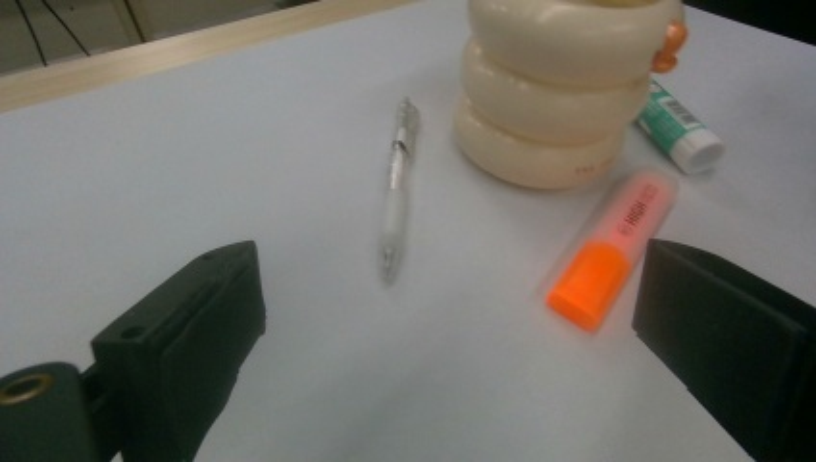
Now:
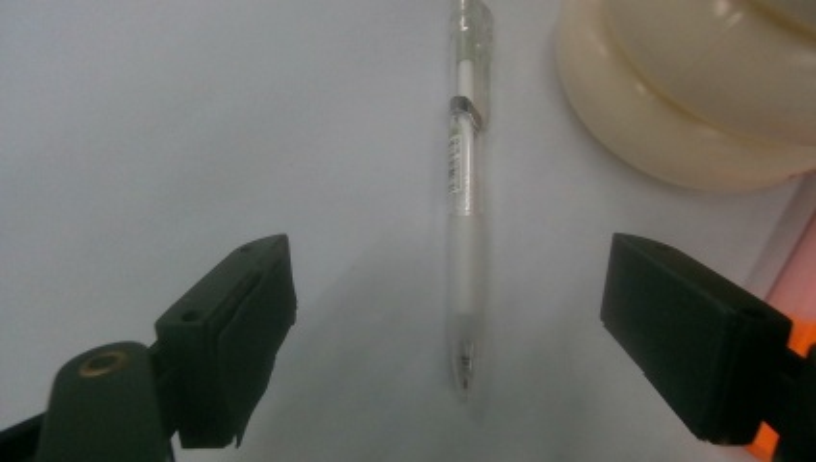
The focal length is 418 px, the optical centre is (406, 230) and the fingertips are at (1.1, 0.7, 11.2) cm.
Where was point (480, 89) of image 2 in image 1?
[409, 141]
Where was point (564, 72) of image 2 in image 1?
[460, 140]
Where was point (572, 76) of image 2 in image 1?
[465, 140]
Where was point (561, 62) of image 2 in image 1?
[458, 137]
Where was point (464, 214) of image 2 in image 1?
[394, 188]
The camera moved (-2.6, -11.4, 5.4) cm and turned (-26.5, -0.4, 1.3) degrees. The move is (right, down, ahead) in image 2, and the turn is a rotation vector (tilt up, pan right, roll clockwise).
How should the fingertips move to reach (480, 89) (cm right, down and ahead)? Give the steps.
In image 1: (409, 141)
Lens distortion: small
With the camera's turn undone = (409, 141) rotated by (26.5, 0.4, -1.3) degrees = (408, -103)
Shift in y = -103 − 89 = -192 px
Pixels from centre = -103 − 230 = -333 px
Depth = (focal length × move down − pixels from centre × move ahead) / shift = (418 × (-11.4) − (-333) × 5.4) / (-192) = (-4765.2 − (-1798.2)) / (-192) = -2967 / (-192) = 15.5 cm
Right of the camera = (x − centre x) × depth / focal length = (480 − 406) × 15.5 / 418 = 2.7 cm
Down from the camera = (y − centre y) × depth / focal length = (89 − 230) × 15.5 / 418 = -5.2 cm
From the fingertips = (right, down, depth) − fingertips = (2.7, -5.2, 15.5) − (1.1, 0.7, 11.2) = (1.6, -5.9, 4.3) cm
Would the fingertips close on that exact spot? no
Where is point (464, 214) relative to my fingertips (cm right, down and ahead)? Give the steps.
In image 1: (394, 188)
Lens distortion: small
With the camera's turn undone = (394, 188) rotated by (26.5, 0.4, -1.3) degrees = (392, -33)
Shift in y = -33 − 214 = -247 px
Pixels from centre = -33 − 230 = -263 px
Depth = (focal length × move down − pixels from centre × move ahead) / shift = (418 × (-11.4) − (-263) × 5.4) / (-247) = (-4765.2 − (-1420.2)) / (-247) = -3345 / (-247) = 13.5 cm
Right of the camera = (x − centre x) × depth / focal length = (464 − 406) × 13.5 / 418 = 1.9 cm
Down from the camera = (y − centre y) × depth / focal length = (214 − 230) × 13.5 / 418 = -0.5 cm
From the fingertips = (right, down, depth) − fingertips = (1.9, -0.5, 13.5) − (1.1, 0.7, 11.2) = (0.8, -1.2, 2.3) cm
Would the fingertips close on that exact spot? no
